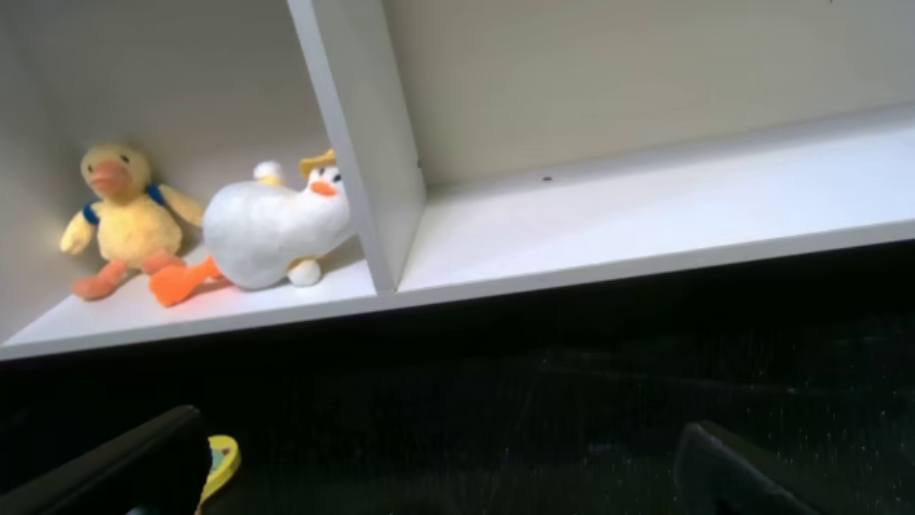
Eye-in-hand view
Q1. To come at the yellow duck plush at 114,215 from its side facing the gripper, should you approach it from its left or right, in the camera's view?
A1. right

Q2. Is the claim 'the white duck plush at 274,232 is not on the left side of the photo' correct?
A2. no

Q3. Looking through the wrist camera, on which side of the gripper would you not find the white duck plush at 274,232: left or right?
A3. right

